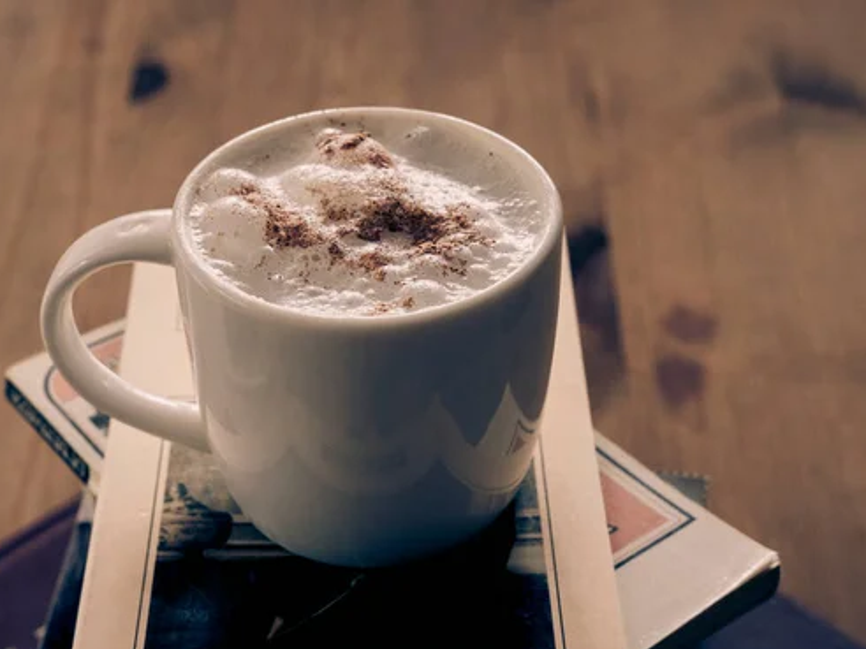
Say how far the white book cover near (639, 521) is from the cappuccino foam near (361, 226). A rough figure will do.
118 millimetres
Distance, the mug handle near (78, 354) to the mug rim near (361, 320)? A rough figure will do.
91 millimetres
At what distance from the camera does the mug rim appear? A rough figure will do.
335 millimetres
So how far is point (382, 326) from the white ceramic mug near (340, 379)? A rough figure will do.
17 millimetres
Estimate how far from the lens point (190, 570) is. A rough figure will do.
399 millimetres
